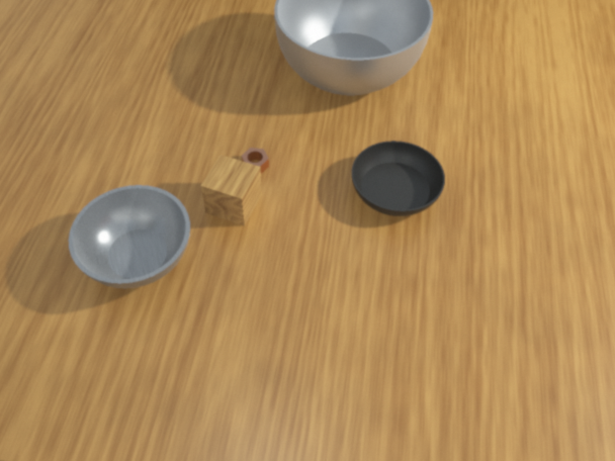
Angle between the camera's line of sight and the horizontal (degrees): 54
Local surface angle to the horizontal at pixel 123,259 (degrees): 0
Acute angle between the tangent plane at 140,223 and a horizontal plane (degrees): 35
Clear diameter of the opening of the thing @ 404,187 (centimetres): 6.8
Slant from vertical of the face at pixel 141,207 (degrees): 32
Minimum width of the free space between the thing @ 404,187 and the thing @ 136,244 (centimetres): 12.6
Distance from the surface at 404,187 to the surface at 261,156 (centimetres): 11.6
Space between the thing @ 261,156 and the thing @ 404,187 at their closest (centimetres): 6.7
